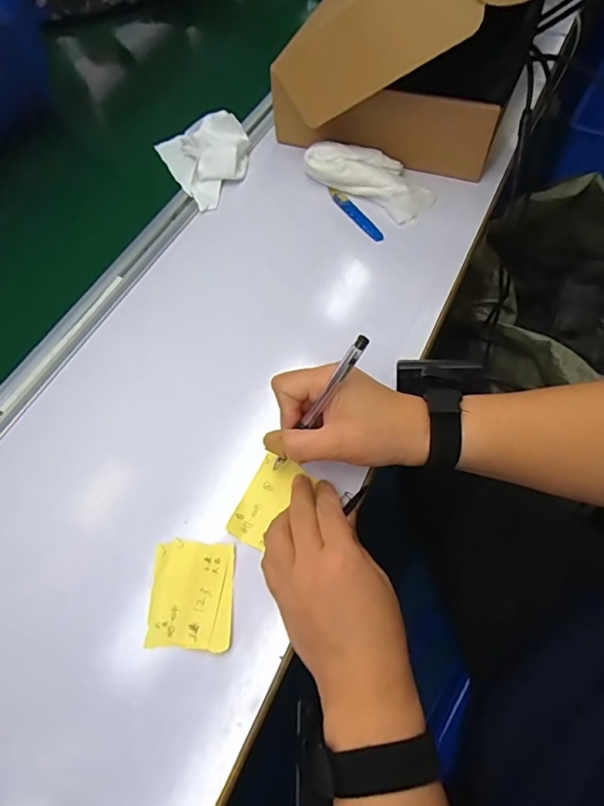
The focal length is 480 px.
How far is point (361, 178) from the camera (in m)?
0.532
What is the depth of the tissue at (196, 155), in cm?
59.3
